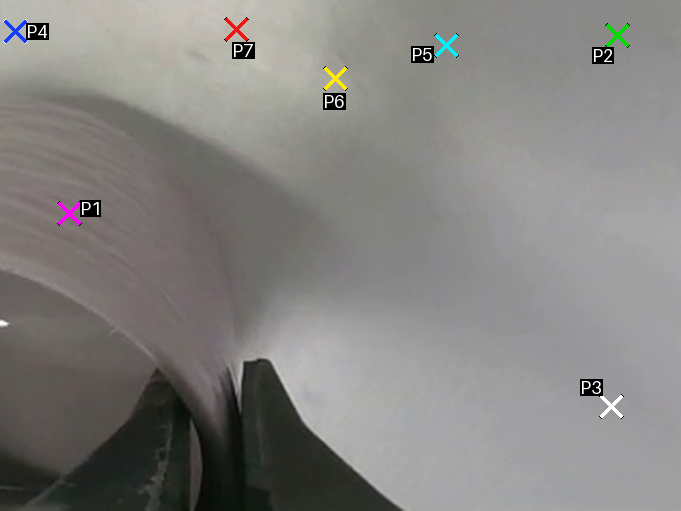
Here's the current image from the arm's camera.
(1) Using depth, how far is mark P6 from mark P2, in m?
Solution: 0.061 metres.
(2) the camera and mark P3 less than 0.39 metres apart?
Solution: Yes.
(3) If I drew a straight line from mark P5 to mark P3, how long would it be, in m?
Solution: 0.096 metres.
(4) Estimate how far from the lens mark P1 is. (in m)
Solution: 0.117 metres.
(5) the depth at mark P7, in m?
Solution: 0.183 metres.
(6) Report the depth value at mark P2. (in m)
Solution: 0.181 metres.
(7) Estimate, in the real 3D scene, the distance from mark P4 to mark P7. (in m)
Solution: 0.055 metres.
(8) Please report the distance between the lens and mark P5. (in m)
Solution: 0.183 metres.
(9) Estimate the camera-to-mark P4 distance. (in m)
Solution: 0.185 metres.
